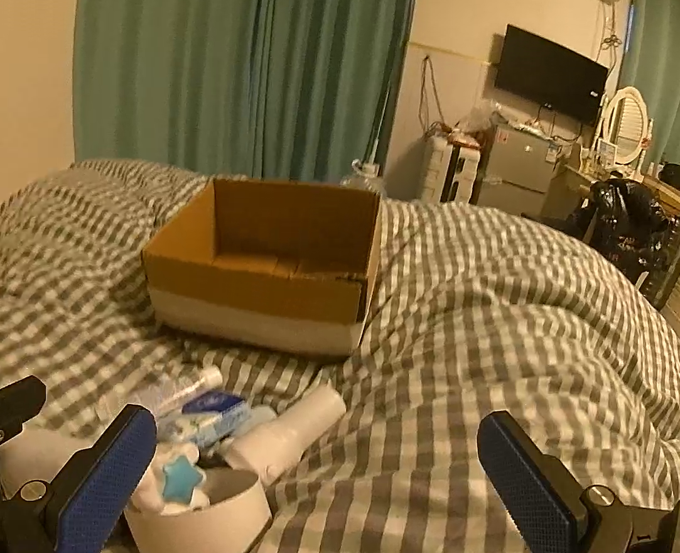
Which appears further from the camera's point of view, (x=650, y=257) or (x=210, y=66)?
(x=210, y=66)

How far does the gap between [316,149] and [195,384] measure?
2335 mm

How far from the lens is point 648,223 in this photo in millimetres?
1121

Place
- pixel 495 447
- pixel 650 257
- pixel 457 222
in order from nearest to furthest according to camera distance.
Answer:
pixel 495 447 → pixel 457 222 → pixel 650 257

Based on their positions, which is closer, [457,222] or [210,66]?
[457,222]

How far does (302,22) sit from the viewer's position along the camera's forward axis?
2.044 metres

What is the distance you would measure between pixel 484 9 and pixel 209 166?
1899 millimetres

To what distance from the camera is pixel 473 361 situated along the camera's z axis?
26.8cm

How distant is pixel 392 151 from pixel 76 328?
2.294 m

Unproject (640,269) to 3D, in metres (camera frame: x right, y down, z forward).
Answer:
(1.190, -0.045, 1.196)

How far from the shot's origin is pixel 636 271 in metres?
1.209

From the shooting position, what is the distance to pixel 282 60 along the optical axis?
217.4 centimetres

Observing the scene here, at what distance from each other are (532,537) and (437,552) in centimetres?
8.8

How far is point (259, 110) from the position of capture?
90.64 inches

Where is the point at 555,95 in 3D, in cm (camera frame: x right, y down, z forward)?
(133.9, -113.1, 194.2)

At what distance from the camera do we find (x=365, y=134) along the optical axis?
2371 mm

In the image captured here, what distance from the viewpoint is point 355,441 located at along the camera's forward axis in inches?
8.61

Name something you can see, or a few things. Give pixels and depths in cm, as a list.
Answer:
- rumpled grey checked duvet (508, 354): 26.2 cm
- small fridge (520, 166): 189.4 cm
- TV (549, 71): 188.0 cm
- white round bowl (206, 518): 14.9 cm
